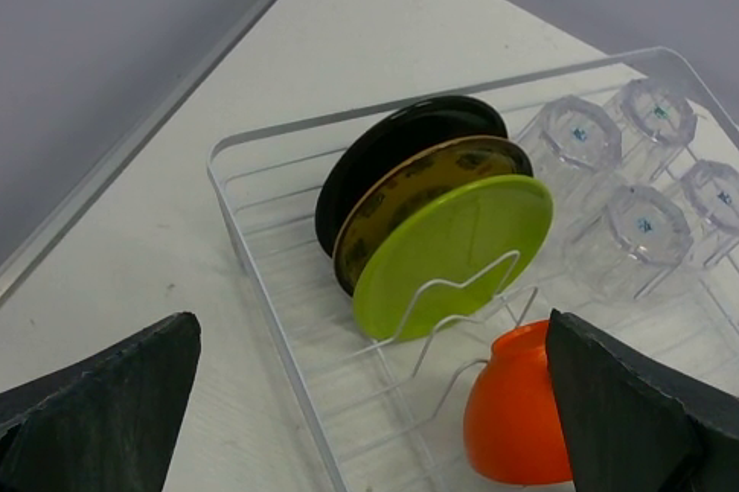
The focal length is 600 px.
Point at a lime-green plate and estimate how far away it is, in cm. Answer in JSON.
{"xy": [486, 218], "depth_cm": 36.4}
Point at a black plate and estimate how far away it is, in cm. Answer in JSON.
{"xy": [431, 122], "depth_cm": 36.1}
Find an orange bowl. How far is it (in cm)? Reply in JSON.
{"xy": [514, 431], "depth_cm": 31.7}
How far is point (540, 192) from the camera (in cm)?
37.3
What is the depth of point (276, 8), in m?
0.561
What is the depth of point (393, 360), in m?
0.426
